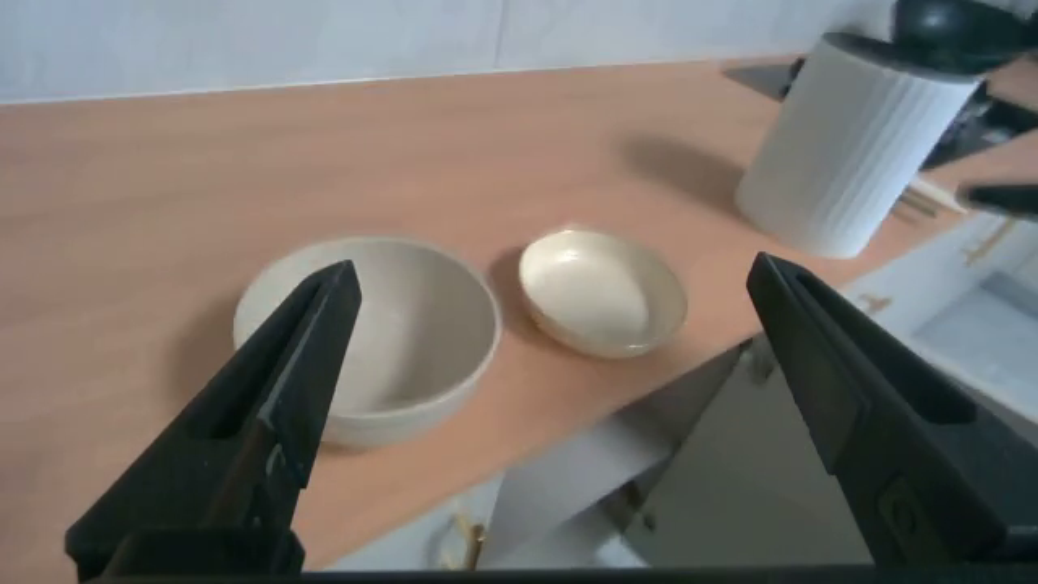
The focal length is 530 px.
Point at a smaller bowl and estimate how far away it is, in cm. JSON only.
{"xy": [604, 291], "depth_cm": 45.5}
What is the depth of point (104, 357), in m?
0.32
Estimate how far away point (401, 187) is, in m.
0.54
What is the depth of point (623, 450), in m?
0.76
